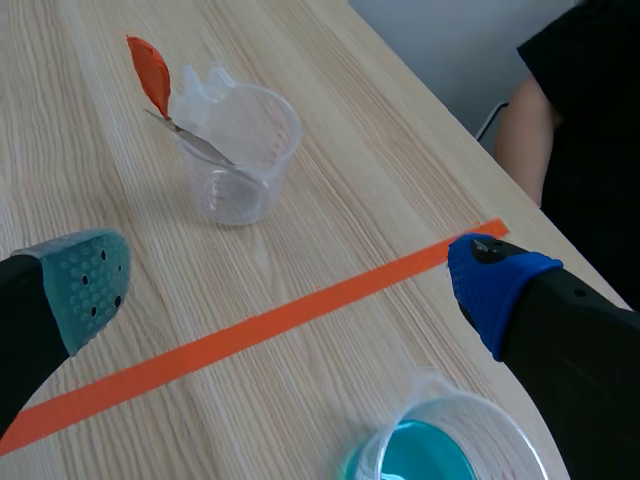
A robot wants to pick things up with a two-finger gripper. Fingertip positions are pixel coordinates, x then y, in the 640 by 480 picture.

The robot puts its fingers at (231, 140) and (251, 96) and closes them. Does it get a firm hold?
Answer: Yes

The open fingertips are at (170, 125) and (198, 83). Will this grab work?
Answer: No

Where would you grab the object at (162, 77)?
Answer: [[148, 103], [179, 89]]

